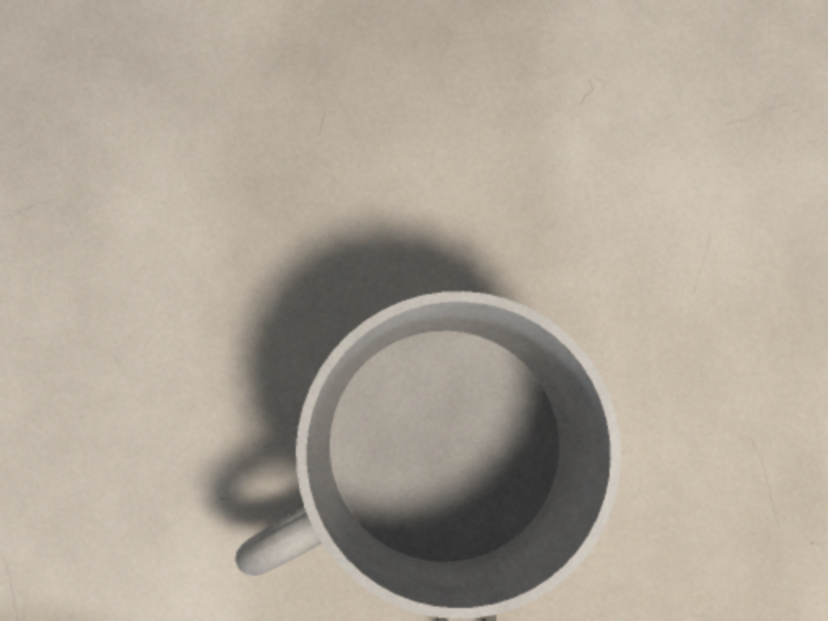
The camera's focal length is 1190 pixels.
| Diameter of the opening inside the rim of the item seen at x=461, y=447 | 0.082m |
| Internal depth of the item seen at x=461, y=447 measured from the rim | 0.090m |
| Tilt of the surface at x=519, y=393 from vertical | 90° |
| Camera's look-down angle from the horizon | 85° |
